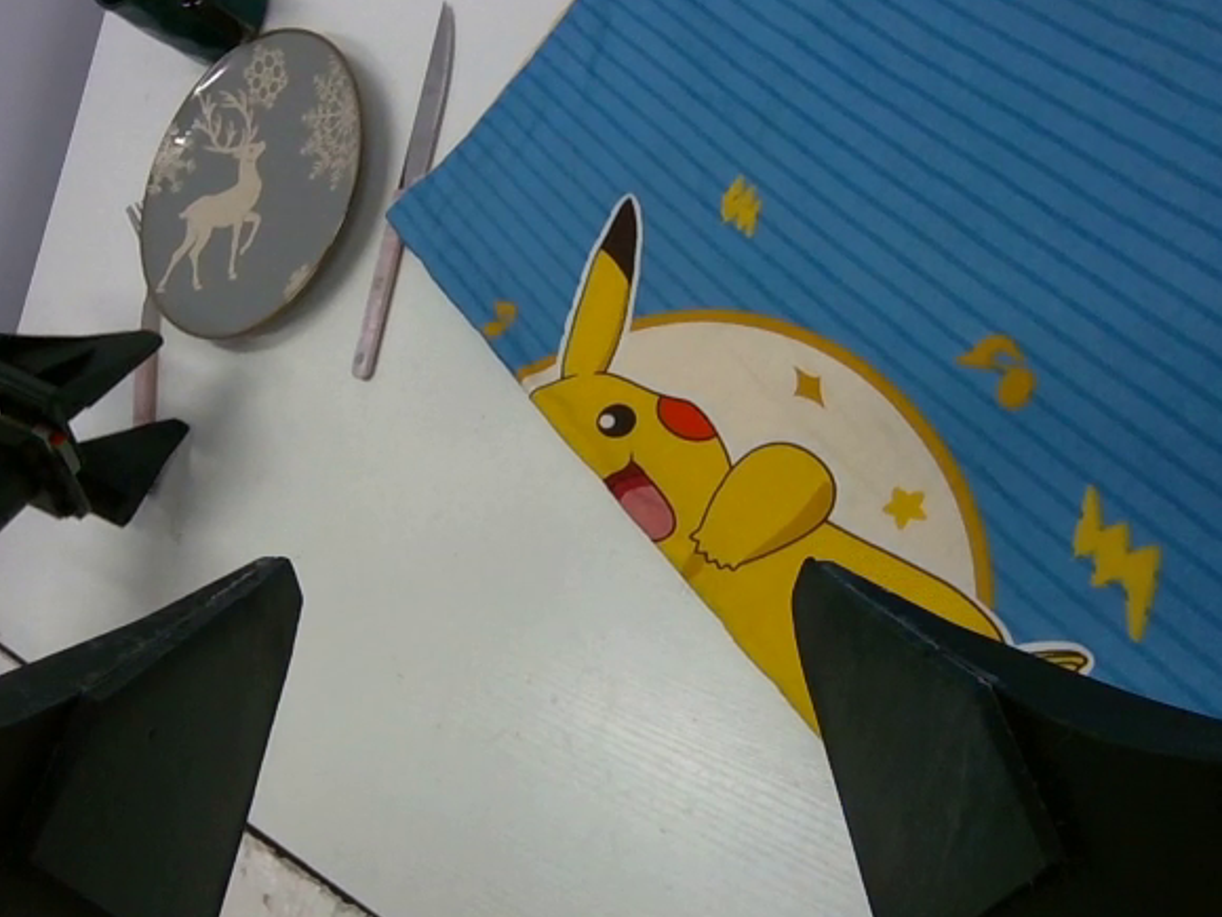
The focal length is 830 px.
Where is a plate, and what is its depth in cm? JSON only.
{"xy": [255, 171], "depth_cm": 56.6}
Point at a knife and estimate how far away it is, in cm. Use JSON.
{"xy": [418, 161], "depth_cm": 49.4}
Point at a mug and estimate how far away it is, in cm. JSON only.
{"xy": [199, 3], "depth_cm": 55.3}
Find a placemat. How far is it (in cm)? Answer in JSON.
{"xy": [835, 237], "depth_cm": 35.9}
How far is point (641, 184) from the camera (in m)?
0.411
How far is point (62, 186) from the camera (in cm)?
70.8
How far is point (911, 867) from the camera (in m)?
0.099
